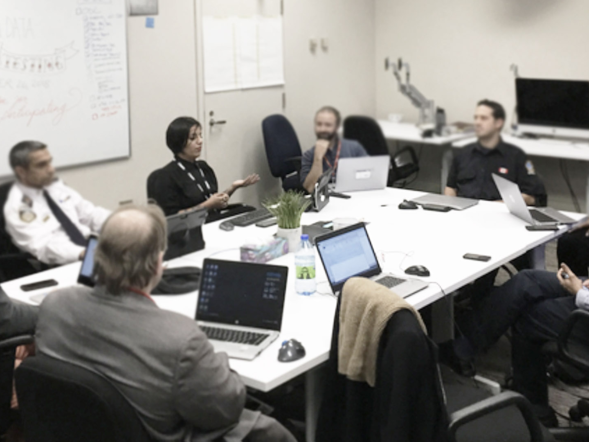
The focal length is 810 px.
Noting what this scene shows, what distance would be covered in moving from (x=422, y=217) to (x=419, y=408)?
192 cm

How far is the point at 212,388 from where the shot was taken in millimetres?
2028

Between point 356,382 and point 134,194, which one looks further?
point 134,194

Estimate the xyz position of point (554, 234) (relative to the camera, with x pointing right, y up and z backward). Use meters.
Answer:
(1.23, -0.06, -3.79)

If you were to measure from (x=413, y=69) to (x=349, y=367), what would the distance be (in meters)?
3.71

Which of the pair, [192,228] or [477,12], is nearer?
[192,228]

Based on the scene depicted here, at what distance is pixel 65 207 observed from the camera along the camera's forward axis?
2.59 m

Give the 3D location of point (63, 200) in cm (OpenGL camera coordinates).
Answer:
(-74, 7, -259)

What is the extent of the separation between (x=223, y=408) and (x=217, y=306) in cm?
60

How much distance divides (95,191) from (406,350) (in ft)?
3.97

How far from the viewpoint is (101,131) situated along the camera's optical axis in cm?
289

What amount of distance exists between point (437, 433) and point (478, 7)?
4.12 m

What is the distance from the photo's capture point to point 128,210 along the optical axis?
218 centimetres

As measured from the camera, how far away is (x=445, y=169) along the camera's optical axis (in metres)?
5.05

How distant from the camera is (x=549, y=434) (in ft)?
8.03

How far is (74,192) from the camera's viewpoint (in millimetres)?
2644

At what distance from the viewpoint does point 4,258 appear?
2.61 m

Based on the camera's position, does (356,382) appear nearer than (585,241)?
Yes

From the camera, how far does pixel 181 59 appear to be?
10.4 feet

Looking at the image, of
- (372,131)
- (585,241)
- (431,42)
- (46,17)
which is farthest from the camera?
(431,42)

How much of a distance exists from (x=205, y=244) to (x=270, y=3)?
109 centimetres

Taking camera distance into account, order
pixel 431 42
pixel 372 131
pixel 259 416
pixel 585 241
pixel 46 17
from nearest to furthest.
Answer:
pixel 259 416, pixel 46 17, pixel 585 241, pixel 372 131, pixel 431 42

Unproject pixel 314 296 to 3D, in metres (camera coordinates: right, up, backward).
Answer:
(0.07, -0.27, -2.93)
